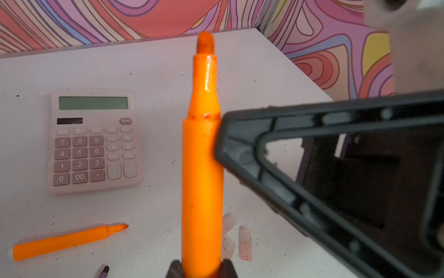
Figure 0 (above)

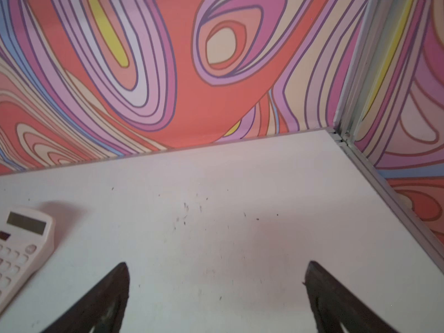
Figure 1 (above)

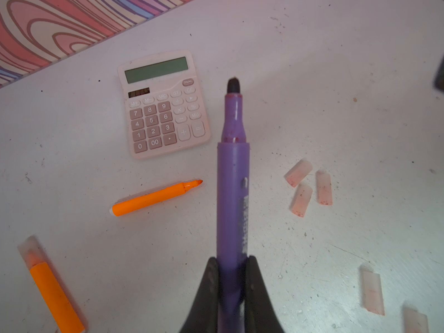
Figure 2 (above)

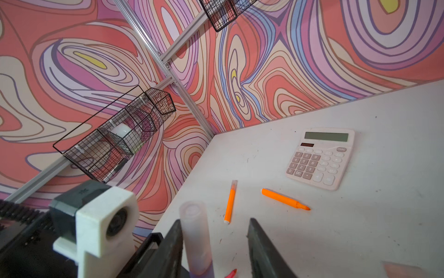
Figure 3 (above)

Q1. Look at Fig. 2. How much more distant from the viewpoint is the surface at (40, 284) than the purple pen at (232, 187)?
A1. About 5.6 inches.

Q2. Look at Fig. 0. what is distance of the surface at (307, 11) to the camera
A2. About 27.7 inches.

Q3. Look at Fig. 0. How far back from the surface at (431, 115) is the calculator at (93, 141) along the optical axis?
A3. About 9.7 inches.

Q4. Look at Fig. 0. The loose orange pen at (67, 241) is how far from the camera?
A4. About 9.9 inches.

